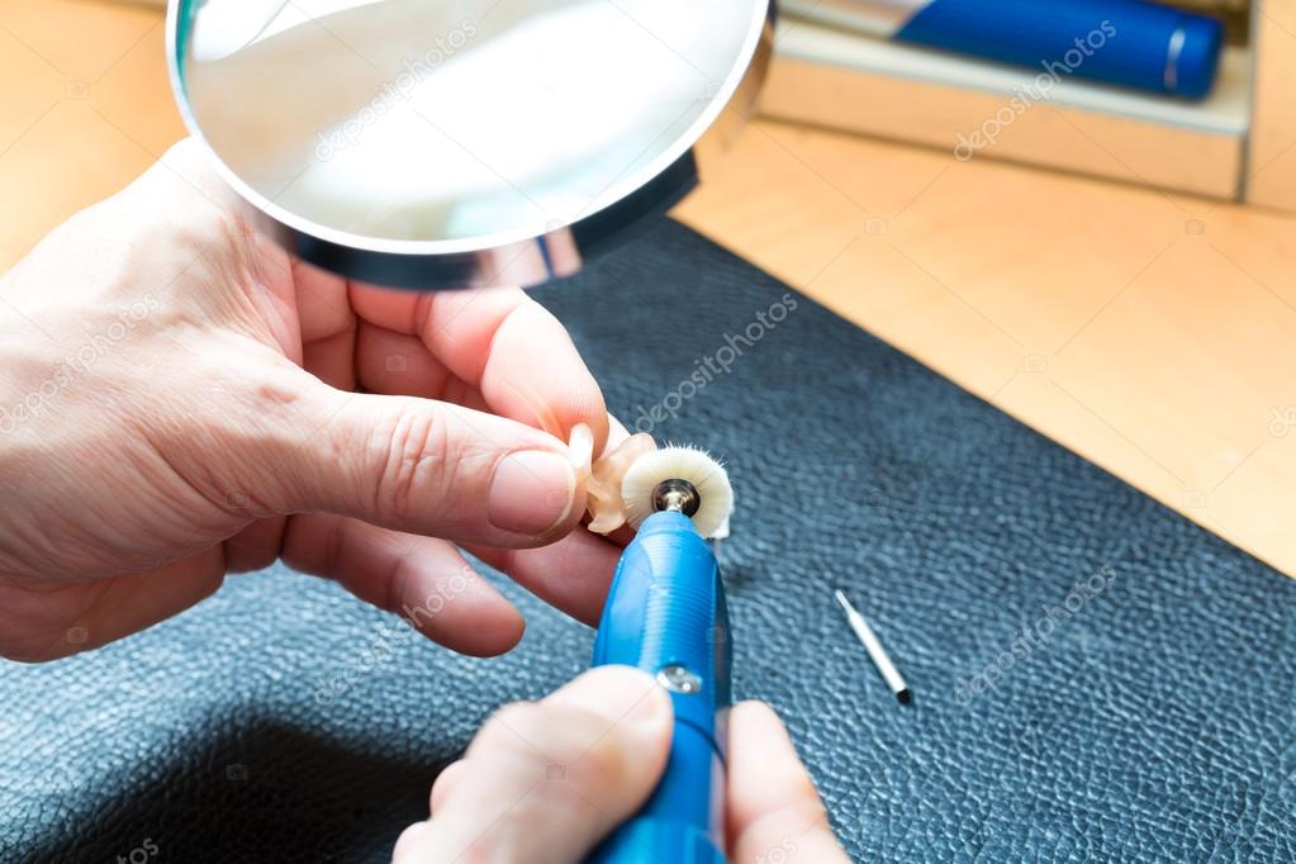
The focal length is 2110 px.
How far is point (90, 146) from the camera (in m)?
0.562
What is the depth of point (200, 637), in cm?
43.4
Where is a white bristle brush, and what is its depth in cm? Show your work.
Pixel: (679, 470)
Endpoints: (625, 475), (732, 497)
Apparent size = sqrt((732 - 625)**2 + (497 - 475)**2) = 109 px
Real size ~ 2.1 cm
Depth = focal length * real size / apparent size = 2110 * 2.1 / 109 = 40.7 cm
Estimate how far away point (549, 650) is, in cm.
42.9
